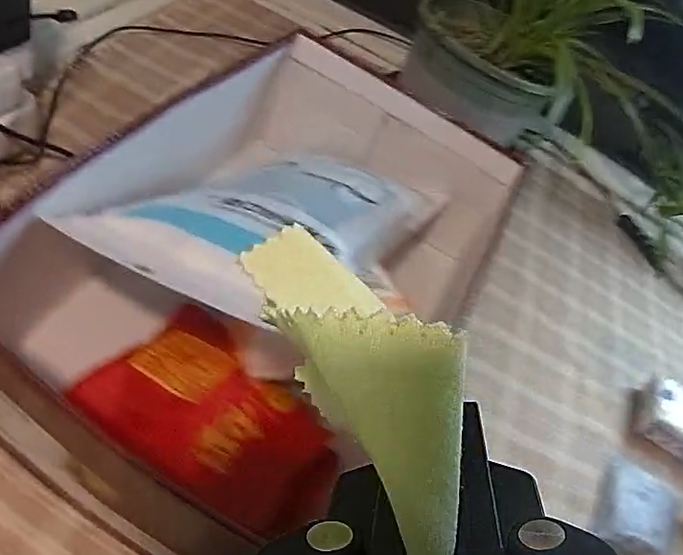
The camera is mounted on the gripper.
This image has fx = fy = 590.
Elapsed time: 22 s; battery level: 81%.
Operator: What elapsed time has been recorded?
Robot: The recorded elapsed time is 22 s.
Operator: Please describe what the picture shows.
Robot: A gripper holding a yellowish-green cloth with zigzag edges is positioned over an open box containing a red package and a white and blue package, with a potted plant nearby.
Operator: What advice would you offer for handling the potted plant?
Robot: Hold the pot, not the leaves.
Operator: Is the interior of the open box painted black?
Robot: No, it is pale.
Operator: What's the camera depth reading for the red packet @ (x=207, y=397)? No need to be exact. Write numbers in words.
Robot: twenty-four centimetres
Operator: How far is the point at (x=681, y=62) from where the picture was taken? No need to be exact. Write numbers in words.
Robot: fifty-one centimetres
